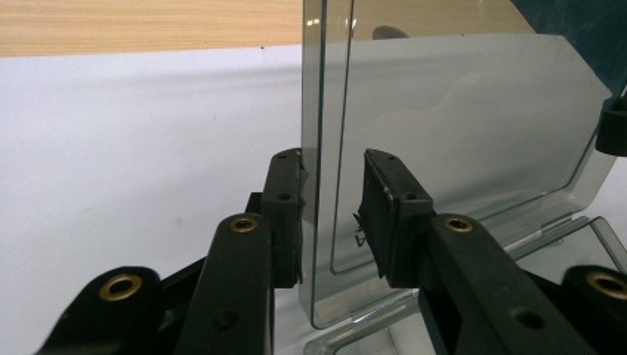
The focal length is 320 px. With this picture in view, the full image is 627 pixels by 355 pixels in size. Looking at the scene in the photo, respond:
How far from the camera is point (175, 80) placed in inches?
7.62

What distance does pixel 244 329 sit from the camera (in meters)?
0.048

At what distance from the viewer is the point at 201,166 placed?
0.577ft

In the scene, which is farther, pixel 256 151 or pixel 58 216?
pixel 256 151

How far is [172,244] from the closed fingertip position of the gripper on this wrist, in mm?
94

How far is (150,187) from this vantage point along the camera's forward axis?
6.40 inches

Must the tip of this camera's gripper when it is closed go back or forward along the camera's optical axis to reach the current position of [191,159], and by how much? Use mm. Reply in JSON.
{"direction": "forward", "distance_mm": 64}

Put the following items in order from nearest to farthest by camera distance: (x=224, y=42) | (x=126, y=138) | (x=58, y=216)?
(x=58, y=216)
(x=126, y=138)
(x=224, y=42)

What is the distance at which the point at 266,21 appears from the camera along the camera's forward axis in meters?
0.271

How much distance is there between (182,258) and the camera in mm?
153

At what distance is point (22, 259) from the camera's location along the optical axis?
0.439 ft

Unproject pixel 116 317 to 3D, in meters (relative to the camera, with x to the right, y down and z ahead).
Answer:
(-0.033, 0.023, 0.053)

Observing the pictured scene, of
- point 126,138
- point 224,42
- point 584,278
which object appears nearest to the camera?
point 584,278

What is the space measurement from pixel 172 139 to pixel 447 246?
6.21 inches

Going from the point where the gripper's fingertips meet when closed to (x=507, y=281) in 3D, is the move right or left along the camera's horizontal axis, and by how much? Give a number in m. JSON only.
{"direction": "right", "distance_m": 0.024}

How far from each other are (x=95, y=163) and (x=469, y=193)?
202mm

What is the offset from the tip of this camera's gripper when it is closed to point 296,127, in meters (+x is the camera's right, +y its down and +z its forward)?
(-0.021, -0.034, 0.094)

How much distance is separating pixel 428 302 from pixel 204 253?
118 millimetres

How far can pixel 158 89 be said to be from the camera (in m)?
0.188

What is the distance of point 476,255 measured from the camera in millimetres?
62

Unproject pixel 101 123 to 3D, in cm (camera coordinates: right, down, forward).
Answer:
(-11.2, -2.9, 16.8)

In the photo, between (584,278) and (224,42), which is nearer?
(584,278)

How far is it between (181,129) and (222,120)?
0.024 metres

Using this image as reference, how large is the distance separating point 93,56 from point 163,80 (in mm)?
40

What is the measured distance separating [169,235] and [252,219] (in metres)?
0.099

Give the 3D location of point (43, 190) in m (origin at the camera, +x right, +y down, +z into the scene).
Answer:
(-0.125, 0.006, 0.147)
